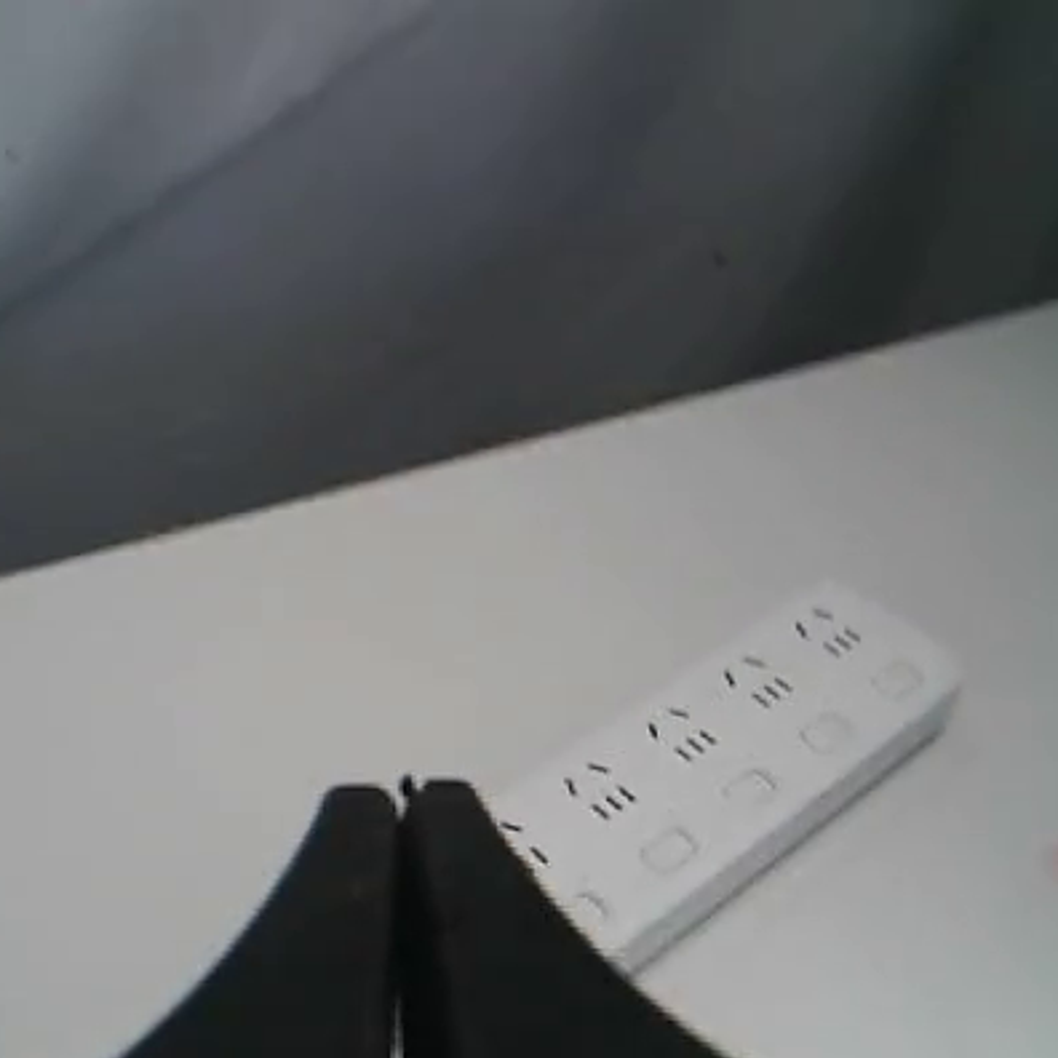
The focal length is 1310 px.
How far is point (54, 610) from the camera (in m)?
0.602
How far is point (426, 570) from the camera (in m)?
0.619
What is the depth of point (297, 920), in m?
0.089
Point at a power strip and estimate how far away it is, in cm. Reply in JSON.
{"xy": [706, 781], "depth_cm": 48.0}
